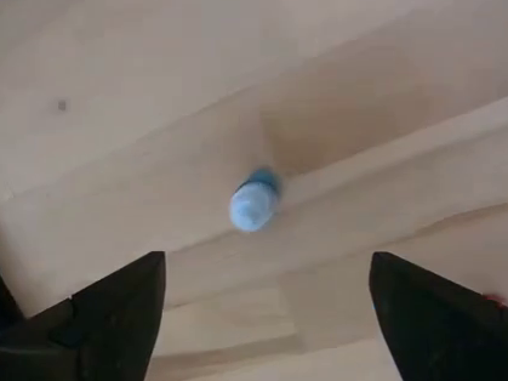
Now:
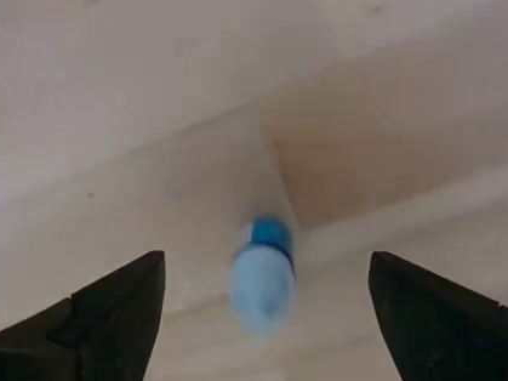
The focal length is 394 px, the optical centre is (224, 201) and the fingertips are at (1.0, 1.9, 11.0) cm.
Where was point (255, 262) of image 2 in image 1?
[247, 192]
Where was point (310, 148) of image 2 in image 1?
[290, 118]
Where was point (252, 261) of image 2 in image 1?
[245, 192]
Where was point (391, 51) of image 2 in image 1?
[343, 48]
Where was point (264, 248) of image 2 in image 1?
[255, 183]
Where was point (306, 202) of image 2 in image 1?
[288, 156]
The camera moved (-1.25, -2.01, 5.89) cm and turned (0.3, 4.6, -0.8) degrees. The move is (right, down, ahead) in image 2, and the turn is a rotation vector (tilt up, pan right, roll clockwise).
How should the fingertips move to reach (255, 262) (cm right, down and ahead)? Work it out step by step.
Same point in image 1: (247, 192)
Lens distortion: small
Corrected for the turn = (247, 192) rotated by (-0.3, -4.6, 0.8) degrees = (215, 194)
Parallax in y = 194 − 262 = -68 px
Pixels from centre = 194 − 201 = -7 px
Depth = (focal length × move down − pixels from centre × move ahead) / parallax = (394 × (-2.01) − (-7) × 5.89) / (-68) = (-791.94 − (-41.23)) / (-68) = -750.71 / (-68) = 11.0 cm
Right of the camera = (x − centre x) × depth / focal length = (255 − 224) × 11.0 / 394 = 0.9 cm
Down from the camera = (y − centre y) × depth / focal length = (262 − 201) × 11.0 / 394 = 1.7 cm
Offset = (right, down, depth) − fingertips = (0.9, 1.7, 11.0) − (1.0, 1.9, 11.0) = (-0.1, -0.2, 0.0) cm
Would the fingertips close on that exact spot? yes
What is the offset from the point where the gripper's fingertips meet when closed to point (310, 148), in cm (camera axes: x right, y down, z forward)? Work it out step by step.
Same point in image 1: (290, 118)
Lens distortion: small
Corrected for the turn = (290, 118) rotated by (-0.3, -4.6, 0.8) degrees = (259, 122)
Parallax in x = 259 − 310 = -51 px
Pixels from centre = 259 − 224 = 35 px
Depth = (focal length × move right − pixels from centre × move ahead) / parallax = (394 × (-1.25) − 35 × 5.89) / (-51) = (-492.5 − 206.15) / (-51) = -698.65 / (-51) = 13.7 cm
Right of the camera = (x − centre x) × depth / focal length = (310 − 224) × 13.7 / 394 = 3.0 cm
Down from the camera = (y − centre y) × depth / focal length = (148 − 201) × 13.7 / 394 = -1.8 cm
Offset = (right, down, depth) − fingertips = (3.0, -1.8, 13.7) − (1.0, 1.9, 11.0) = (2.0, -3.7, 2.7) cm
Would the fingertips close on that exact spot? no
